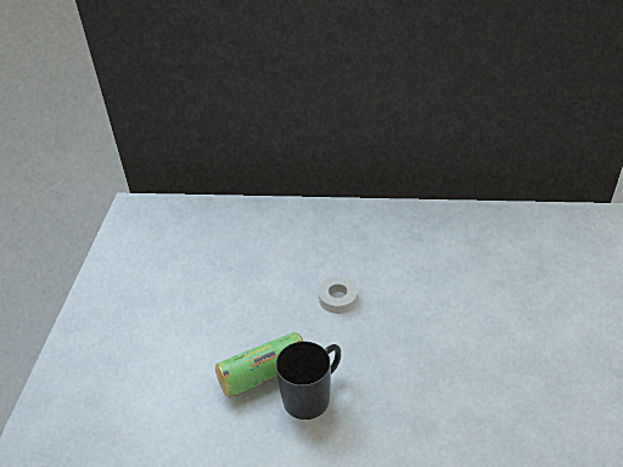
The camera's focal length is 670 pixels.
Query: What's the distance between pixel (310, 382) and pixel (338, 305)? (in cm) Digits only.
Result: 15
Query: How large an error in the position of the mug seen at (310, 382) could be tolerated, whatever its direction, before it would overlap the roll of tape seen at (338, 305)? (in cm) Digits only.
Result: 12
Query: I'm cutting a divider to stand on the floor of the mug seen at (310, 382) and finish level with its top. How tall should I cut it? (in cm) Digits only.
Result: 8
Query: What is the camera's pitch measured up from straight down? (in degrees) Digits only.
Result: 48
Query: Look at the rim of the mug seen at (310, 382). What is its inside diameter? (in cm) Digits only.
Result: 7
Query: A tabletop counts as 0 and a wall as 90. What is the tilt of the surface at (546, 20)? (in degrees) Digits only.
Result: 90
